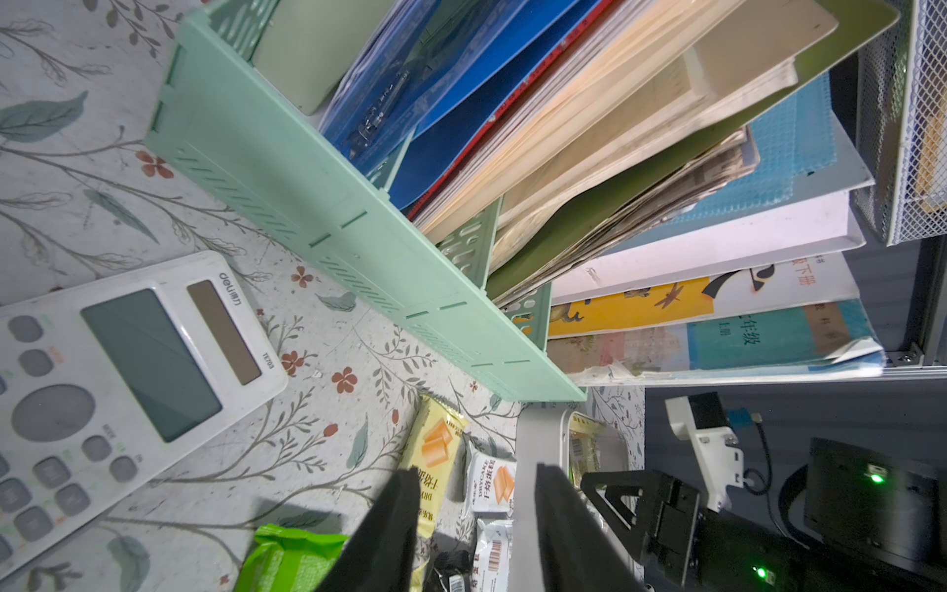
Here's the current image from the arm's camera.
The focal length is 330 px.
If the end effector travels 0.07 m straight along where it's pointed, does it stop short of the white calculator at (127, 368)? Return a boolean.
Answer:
False
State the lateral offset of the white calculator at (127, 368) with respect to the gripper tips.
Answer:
Maybe 14.1 cm left.
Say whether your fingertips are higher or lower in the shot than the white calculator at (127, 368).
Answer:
In the shot, the fingertips appear lower than the white calculator at (127, 368).
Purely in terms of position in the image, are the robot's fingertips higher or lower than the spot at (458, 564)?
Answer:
The robot's fingertips are higher in the image.
